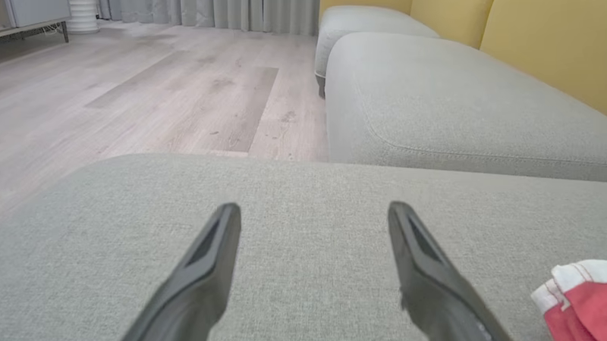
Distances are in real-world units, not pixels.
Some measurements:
The distance of the point at (x=273, y=82) from the point at (x=92, y=17) is about 182 cm.
Subtracting the depth of the point at (x=39, y=120) from that of the point at (x=273, y=82) gives 63 cm.
Looking at the point at (x=155, y=244) and the wooden floor near (x=18, y=103), what sits nearer the lens is the point at (x=155, y=244).
